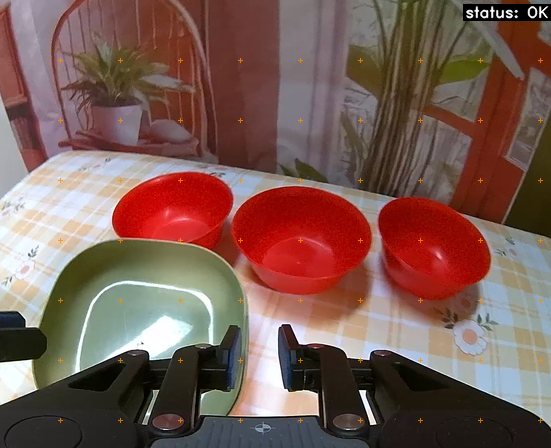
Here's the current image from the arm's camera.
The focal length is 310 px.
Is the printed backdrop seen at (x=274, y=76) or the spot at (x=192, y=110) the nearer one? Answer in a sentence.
I'd say the printed backdrop seen at (x=274, y=76).
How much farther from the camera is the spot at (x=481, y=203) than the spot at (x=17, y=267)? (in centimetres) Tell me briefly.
Close to 11.9 cm.
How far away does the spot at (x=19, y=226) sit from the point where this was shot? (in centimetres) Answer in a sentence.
It's roughly 33.0 cm from the lens.
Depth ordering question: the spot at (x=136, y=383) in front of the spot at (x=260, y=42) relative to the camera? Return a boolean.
True
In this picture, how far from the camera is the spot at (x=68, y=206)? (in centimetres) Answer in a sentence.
The spot at (x=68, y=206) sits about 35.7 cm away.
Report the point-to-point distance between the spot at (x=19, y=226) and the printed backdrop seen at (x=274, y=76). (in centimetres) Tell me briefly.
Around 42.9 cm, point to point.
